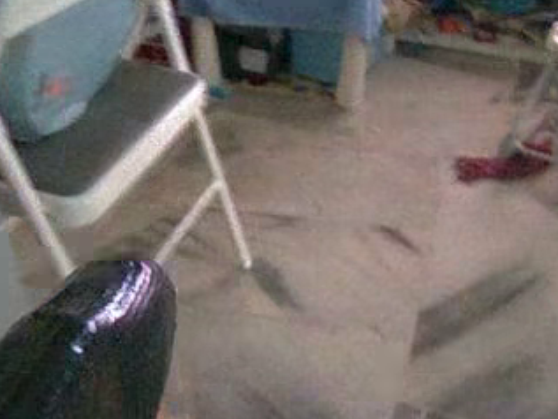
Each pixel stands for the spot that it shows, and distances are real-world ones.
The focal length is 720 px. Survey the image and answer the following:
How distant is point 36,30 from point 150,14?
327 mm

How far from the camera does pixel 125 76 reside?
106.0 centimetres

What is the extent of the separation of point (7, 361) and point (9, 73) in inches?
30.54

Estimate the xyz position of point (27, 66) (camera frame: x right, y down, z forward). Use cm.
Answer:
(-26.7, -15.2, 80.1)

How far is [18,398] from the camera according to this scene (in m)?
0.067

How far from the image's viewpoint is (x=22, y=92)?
2.700ft

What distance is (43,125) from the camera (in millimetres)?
890

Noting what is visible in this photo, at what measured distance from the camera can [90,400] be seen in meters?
0.075

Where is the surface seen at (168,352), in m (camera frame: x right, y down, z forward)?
(-0.016, 0.021, 0.104)

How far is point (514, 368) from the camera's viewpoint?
3.617ft

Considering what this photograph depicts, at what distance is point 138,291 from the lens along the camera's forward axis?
9.0cm

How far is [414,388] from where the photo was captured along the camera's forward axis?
1.072 meters

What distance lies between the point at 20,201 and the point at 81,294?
77.3 cm

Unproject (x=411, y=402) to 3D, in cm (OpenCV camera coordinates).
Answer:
(19.9, 29.1, 104.9)

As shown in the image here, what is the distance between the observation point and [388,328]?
3.867 feet
